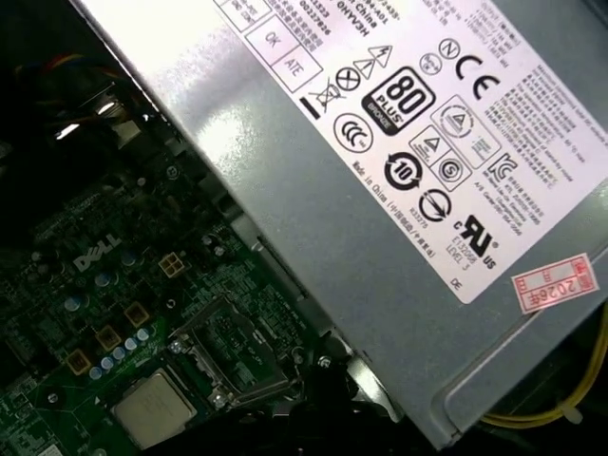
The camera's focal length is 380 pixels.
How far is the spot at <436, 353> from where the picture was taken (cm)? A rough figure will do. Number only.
6

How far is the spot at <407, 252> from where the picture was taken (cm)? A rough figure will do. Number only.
7

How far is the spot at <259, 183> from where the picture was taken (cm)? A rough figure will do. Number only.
7

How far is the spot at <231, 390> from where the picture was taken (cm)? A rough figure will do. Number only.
20

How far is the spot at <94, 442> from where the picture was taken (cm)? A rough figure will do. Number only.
19

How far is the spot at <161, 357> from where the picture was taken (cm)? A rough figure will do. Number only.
19

